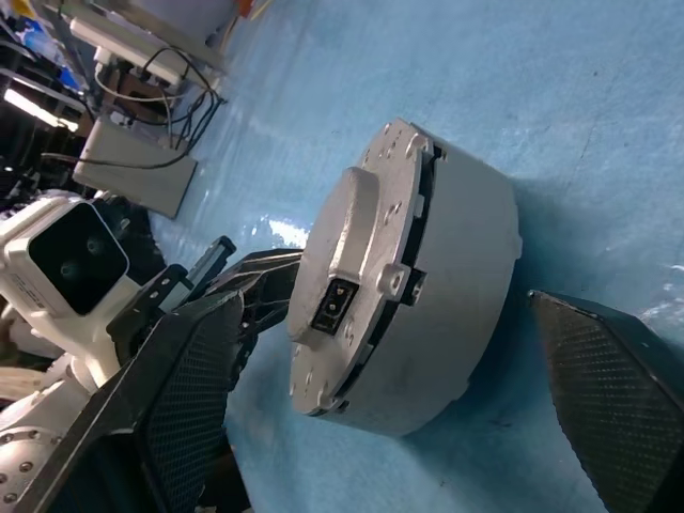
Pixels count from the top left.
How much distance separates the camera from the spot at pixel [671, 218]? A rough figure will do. Its depth is about 4 in.
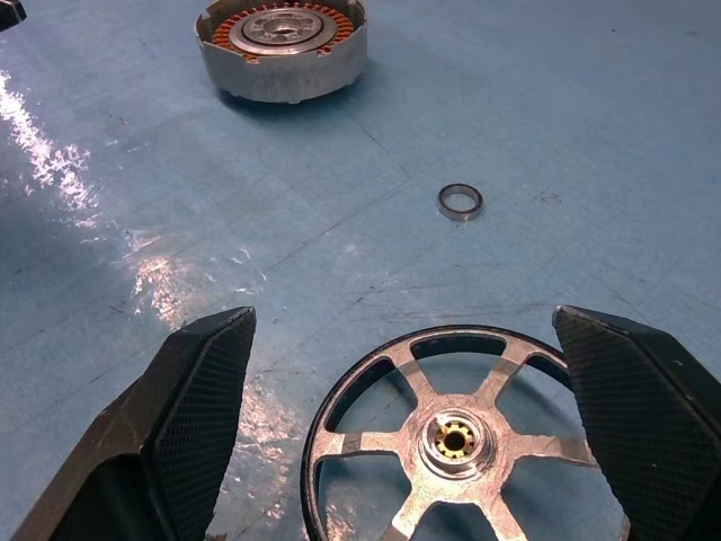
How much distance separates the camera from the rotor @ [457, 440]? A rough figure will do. Its depth is about 5 in.
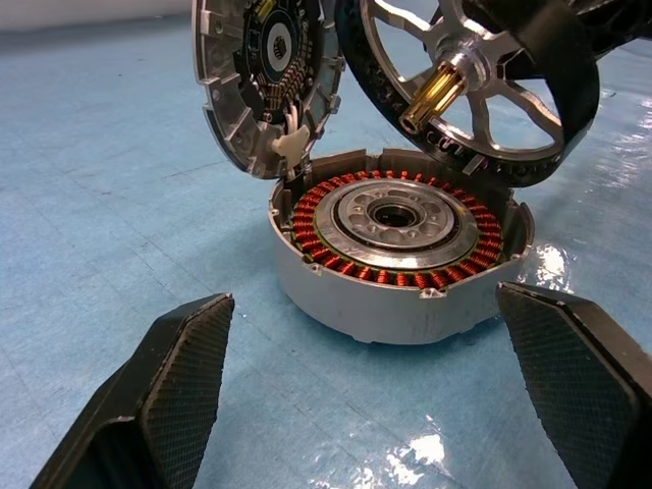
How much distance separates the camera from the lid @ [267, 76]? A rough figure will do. Its depth is about 5 in.
